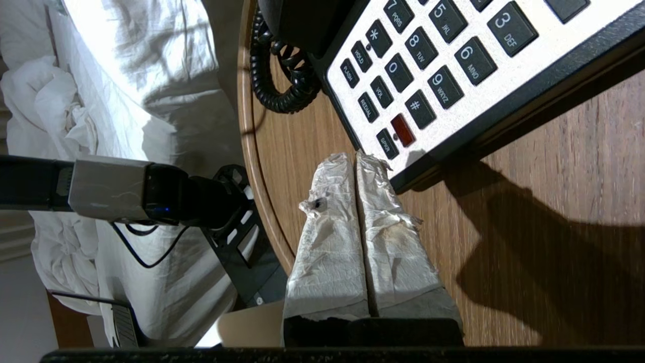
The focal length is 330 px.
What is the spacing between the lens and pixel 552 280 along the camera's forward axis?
146 millimetres

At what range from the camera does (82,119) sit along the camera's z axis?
3.454ft

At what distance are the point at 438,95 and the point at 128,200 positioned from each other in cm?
41.8

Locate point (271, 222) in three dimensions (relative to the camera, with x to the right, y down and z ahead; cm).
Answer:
(-4.9, 3.8, 31.7)

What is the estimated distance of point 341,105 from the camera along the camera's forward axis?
187 mm

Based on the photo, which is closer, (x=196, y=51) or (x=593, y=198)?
(x=593, y=198)

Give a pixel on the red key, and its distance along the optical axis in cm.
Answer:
[402,129], 15.3 cm

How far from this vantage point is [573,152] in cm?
13.2

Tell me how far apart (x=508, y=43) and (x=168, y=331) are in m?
1.102

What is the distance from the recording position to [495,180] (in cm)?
15.8

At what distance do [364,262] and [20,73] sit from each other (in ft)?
5.310

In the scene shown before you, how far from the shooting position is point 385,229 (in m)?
0.089

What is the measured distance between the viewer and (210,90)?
516mm

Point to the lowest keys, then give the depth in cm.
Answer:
[368, 108], 16.9 cm

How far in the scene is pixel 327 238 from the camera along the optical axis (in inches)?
3.36

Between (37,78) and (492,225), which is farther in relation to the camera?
(37,78)

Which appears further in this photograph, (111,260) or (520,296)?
(111,260)

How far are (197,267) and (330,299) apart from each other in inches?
33.55

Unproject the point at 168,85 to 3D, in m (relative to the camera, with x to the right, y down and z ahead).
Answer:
(-0.230, -0.147, 0.487)
